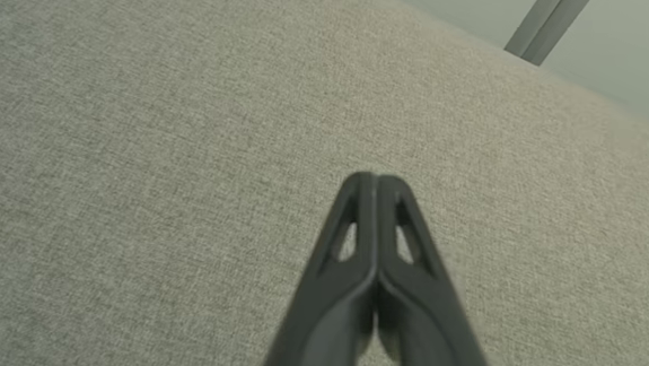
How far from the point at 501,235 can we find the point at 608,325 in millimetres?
65

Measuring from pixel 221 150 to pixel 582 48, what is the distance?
68.0 centimetres

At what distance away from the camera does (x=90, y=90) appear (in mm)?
234

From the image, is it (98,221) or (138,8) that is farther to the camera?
(138,8)

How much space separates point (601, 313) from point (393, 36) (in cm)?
21.6

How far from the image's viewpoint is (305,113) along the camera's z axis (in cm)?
27.5

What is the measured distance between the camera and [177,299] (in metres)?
0.19

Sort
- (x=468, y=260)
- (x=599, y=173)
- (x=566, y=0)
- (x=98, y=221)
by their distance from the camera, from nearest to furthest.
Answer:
(x=98, y=221)
(x=468, y=260)
(x=599, y=173)
(x=566, y=0)

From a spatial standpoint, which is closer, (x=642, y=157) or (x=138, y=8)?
(x=138, y=8)

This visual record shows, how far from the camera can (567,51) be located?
2.492 feet

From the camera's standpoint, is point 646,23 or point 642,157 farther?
point 646,23

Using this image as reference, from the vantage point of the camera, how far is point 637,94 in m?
0.78

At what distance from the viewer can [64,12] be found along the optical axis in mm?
260

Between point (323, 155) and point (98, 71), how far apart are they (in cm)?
10.5

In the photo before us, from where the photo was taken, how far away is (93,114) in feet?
0.74

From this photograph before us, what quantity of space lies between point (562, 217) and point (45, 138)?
25.2cm

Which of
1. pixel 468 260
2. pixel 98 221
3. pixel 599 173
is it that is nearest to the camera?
pixel 98 221

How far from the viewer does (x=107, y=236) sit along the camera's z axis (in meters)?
0.20

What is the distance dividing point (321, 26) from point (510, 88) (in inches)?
5.74

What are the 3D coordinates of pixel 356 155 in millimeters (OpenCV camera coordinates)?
(16, -14, 268)

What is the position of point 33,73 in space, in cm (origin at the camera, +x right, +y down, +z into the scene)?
(-11.9, -4.5, 22.9)

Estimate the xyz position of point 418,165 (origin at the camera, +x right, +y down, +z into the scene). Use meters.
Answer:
(0.048, -0.009, 0.279)

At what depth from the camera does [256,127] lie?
256 millimetres
